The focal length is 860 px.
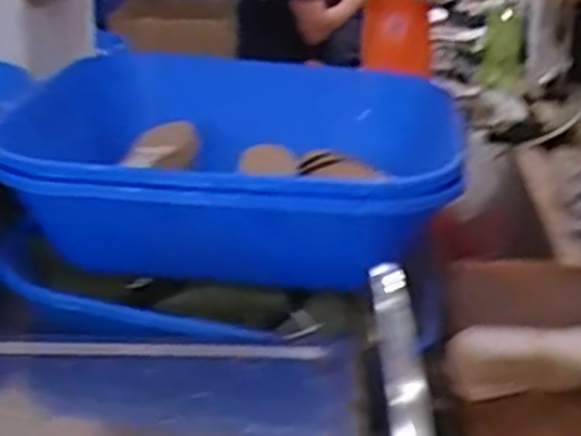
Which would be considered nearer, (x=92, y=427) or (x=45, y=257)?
(x=92, y=427)

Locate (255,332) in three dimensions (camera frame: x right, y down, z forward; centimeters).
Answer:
(-4.2, 13.9, 104.6)

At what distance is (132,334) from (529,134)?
1128mm

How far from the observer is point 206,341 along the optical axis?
1019 millimetres

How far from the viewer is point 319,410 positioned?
93.3 cm

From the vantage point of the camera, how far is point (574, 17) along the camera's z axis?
1.95 m

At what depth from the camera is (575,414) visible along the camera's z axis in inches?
37.06

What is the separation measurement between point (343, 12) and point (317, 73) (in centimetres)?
125.6

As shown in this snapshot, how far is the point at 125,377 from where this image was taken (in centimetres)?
96.2

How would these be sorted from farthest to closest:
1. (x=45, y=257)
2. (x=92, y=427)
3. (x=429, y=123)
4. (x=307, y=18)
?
(x=307, y=18), (x=429, y=123), (x=45, y=257), (x=92, y=427)

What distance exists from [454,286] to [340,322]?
0.20m

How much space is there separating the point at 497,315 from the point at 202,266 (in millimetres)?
409

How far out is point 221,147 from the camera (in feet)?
4.81

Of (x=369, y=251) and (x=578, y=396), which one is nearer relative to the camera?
(x=578, y=396)

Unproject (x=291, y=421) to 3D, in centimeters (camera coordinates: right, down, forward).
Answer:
(0.1, 21.8, 92.1)

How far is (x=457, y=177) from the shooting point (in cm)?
102.4

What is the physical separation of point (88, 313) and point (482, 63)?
1460 millimetres

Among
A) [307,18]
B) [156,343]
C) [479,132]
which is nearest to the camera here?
[156,343]

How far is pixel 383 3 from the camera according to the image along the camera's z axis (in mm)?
1784

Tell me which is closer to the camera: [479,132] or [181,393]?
[181,393]

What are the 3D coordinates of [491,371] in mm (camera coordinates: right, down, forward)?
(227, 174, 965)

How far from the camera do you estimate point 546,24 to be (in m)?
2.00

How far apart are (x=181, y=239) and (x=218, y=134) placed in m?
0.43
